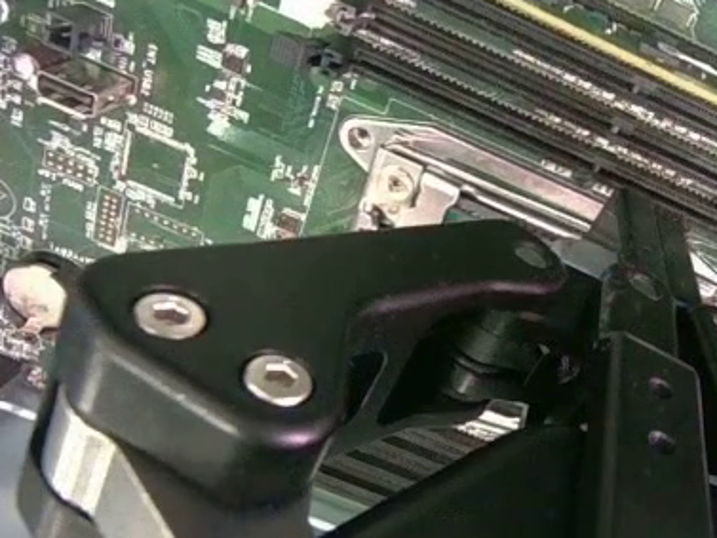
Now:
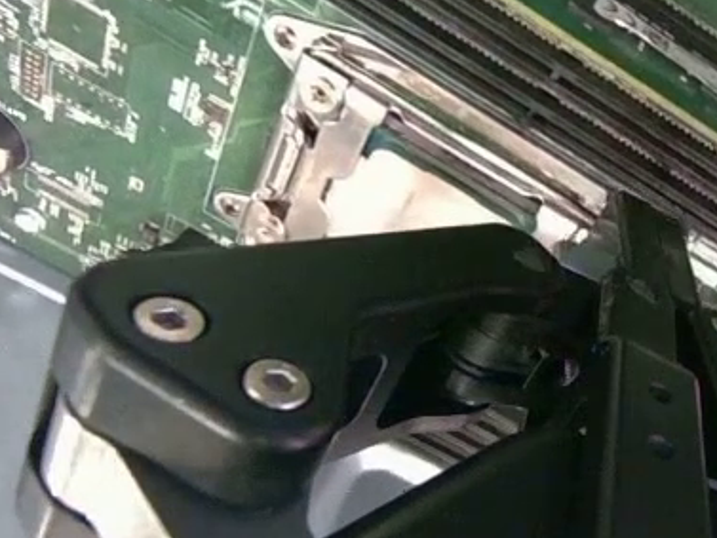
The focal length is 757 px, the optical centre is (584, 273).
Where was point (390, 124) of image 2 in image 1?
[462, 204]
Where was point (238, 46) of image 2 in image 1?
[312, 156]
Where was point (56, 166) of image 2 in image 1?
hidden
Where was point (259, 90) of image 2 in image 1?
[332, 194]
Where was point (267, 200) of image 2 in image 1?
hidden
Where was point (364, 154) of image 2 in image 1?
hidden
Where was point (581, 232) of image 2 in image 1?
hidden
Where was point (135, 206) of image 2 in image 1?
hidden
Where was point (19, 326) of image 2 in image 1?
hidden
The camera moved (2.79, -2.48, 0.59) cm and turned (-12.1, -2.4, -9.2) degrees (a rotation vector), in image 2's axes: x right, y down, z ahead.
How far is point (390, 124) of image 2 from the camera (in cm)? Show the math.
In image 1: (462, 204)
Lens distortion: small
With the camera's turn undone = (462, 204) rotated by (12.1, 2.4, 9.2) degrees = (516, 21)
Disparity in x = 516 - 390 = 126 px
Pixels from centre = 516 - 584 = -68 px
Depth = (focal length * move right - pixels from centre * move ahead) / disparity = (757 * 2.79 - (-68) * 0.59) / 126 = (2112.03 - (-40.12)) / 126 = 2152.15 / 126 = 17.1 cm
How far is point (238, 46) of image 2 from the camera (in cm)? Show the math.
In image 1: (312, 156)
Lens distortion: small
With the camera's turn undone = (312, 156) rotated by (12.1, 2.4, 9.2) degrees = (368, -55)
Disparity in x = 368 - 238 = 130 px
Pixels from centre = 368 - 584 = -216 px
Depth = (focal length * move right - pixels from centre * move ahead) / disparity = (757 * 2.79 - (-216) * 0.59) / 130 = (2112.03 - (-127.44)) / 130 = 2239.47 / 130 = 17.2 cm
